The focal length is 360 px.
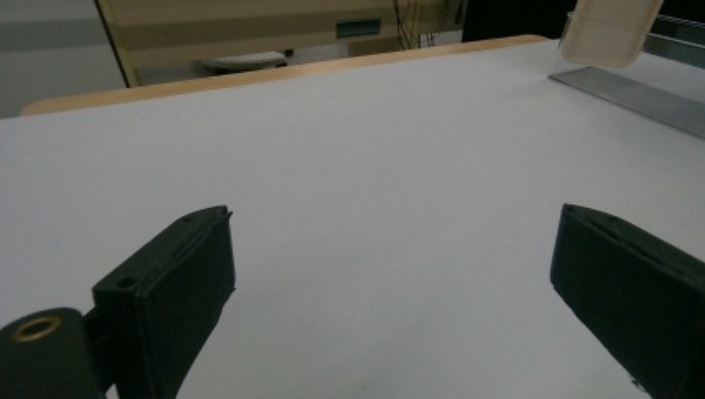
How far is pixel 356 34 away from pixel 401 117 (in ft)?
4.462

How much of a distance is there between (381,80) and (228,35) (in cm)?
112.6

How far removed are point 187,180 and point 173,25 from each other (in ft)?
4.029

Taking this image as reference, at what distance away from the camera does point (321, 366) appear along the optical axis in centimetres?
15.6

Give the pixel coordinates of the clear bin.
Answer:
[639, 93]

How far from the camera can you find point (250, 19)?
1.323 metres

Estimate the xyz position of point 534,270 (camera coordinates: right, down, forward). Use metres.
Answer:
(0.102, 0.040, 0.202)

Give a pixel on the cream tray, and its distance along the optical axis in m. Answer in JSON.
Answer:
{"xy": [607, 30], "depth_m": 0.394}

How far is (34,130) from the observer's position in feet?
0.992

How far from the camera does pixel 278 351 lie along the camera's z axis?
0.527ft

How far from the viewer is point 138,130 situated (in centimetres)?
31.0

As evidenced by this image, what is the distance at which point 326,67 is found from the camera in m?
0.504

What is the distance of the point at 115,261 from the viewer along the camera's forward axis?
19.7cm

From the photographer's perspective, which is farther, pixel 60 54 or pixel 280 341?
pixel 60 54

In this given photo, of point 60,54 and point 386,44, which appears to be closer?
point 60,54

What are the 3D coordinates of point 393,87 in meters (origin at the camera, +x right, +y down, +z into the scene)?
(0.045, -0.125, 0.403)

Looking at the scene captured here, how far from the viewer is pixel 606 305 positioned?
0.080 meters

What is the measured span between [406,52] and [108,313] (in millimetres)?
586

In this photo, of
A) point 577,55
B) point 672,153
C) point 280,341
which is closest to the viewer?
point 280,341
